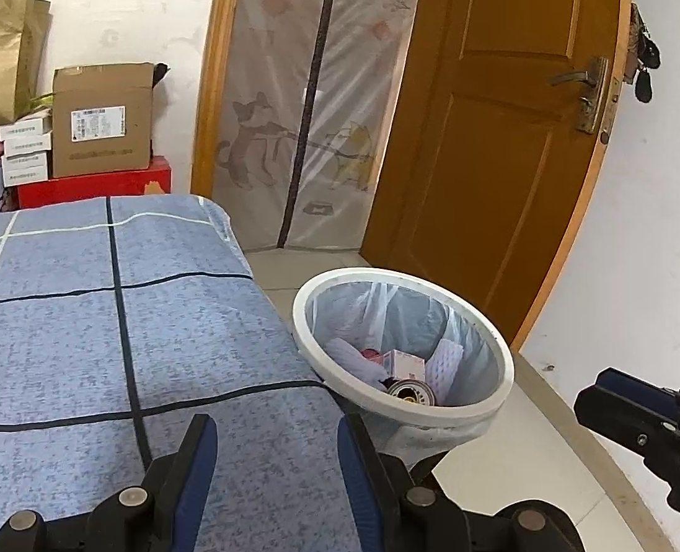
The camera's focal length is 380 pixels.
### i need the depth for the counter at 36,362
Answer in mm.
221 mm

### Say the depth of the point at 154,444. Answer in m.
0.196 m

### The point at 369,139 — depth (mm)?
1566 mm

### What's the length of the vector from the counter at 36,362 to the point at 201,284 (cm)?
17.6 cm

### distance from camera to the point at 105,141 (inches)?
28.6 in

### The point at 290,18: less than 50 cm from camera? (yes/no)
no

